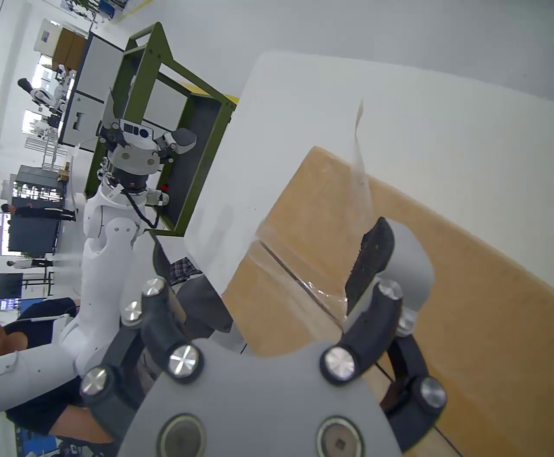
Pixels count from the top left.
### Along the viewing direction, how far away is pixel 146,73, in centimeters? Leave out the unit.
58.8

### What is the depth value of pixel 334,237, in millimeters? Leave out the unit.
189

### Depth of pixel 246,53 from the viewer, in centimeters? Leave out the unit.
143.3

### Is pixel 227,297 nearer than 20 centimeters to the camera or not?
No

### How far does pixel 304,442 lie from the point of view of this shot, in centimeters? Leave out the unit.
4.1

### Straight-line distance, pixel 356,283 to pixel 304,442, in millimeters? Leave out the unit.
56

